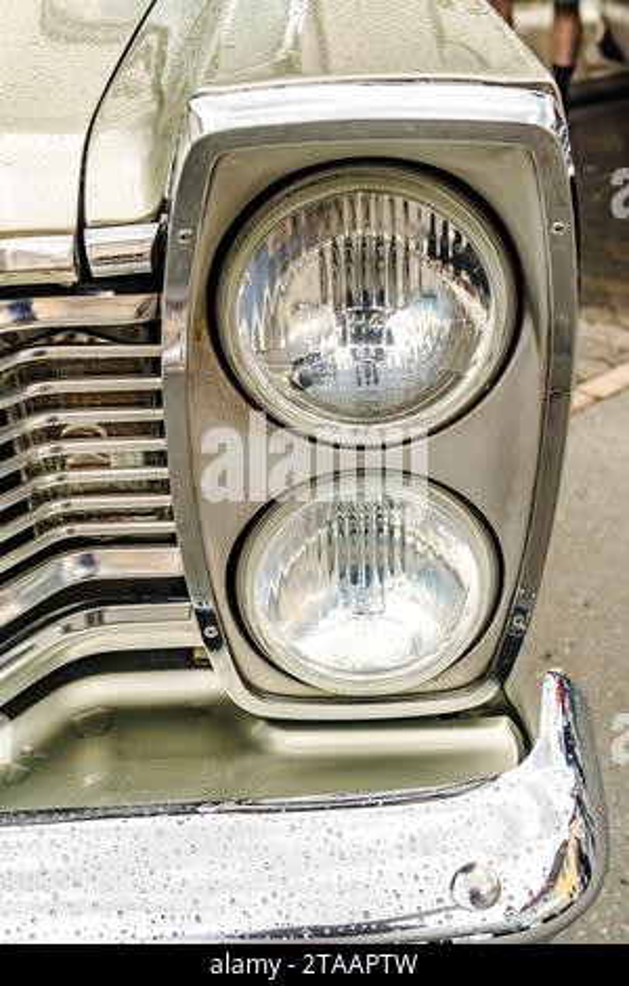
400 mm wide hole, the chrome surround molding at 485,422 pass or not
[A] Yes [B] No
[A]
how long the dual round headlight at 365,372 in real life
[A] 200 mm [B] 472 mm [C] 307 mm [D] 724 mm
[C]
